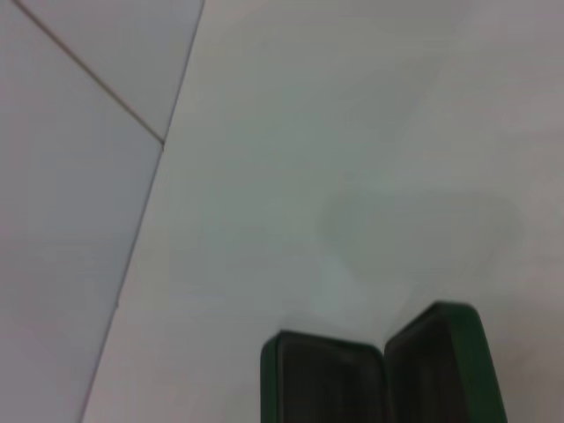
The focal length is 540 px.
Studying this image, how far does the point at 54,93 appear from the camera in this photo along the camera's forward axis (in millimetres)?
345

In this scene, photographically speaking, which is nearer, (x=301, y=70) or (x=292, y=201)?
(x=292, y=201)

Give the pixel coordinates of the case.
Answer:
(328, 382)

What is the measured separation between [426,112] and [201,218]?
170 millimetres

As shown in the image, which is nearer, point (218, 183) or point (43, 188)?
point (43, 188)

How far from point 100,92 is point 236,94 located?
10.7cm

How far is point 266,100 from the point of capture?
41.8 cm

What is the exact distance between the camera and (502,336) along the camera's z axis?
262 millimetres

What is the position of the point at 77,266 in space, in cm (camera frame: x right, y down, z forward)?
(-12.9, 3.4, 35.1)

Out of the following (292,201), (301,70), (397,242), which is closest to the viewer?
(397,242)

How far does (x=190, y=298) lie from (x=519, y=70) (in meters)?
0.252

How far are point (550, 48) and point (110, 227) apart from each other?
0.309 meters

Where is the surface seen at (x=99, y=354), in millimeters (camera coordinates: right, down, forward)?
(-118, 94, 361)

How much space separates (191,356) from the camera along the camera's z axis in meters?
0.333

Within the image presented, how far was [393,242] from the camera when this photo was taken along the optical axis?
31.1 cm

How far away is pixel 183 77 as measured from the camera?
0.477 metres

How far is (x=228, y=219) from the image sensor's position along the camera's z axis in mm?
375

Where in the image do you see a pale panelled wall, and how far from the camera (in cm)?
[79, 176], 35.8 cm

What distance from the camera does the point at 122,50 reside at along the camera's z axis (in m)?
0.407
